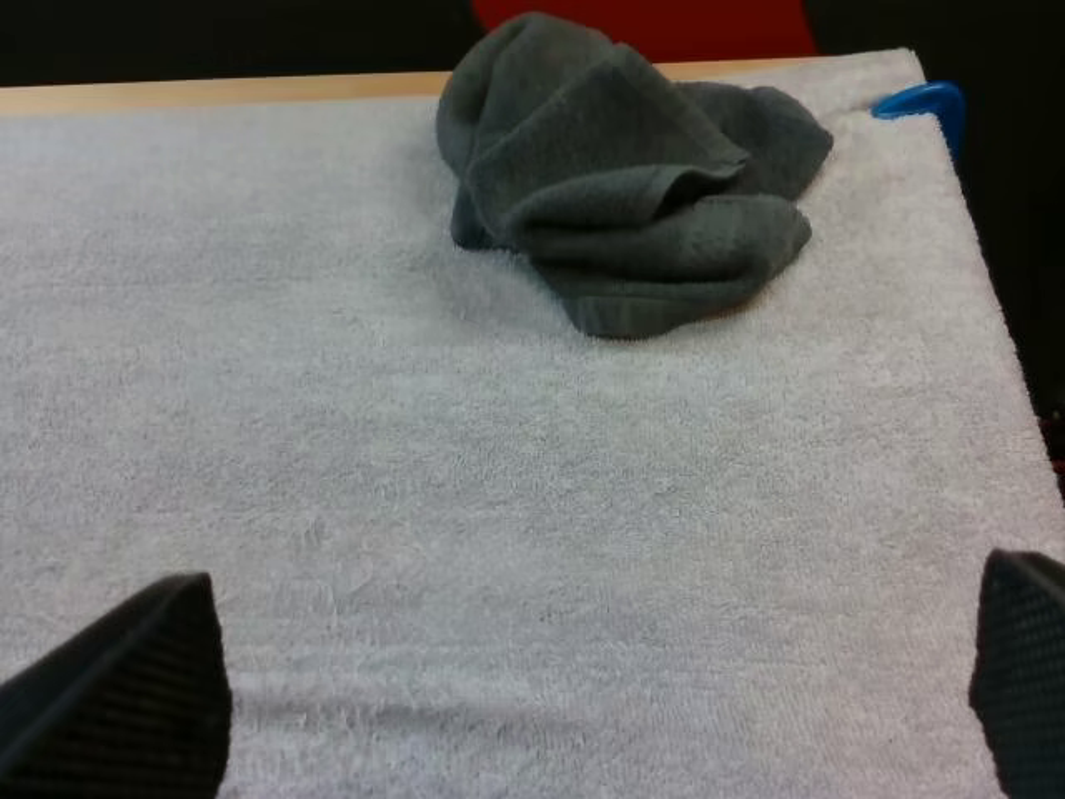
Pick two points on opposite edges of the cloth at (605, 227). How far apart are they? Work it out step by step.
Real size ≈ 13.9 cm
Edge pixels: (574, 323), (657, 70)
Size in the image = sqrt((657 - 574)^2 + (323 - 70)^2) = 266 px
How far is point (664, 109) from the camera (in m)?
0.52
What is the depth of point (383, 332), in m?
0.50
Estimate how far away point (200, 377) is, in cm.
48.9
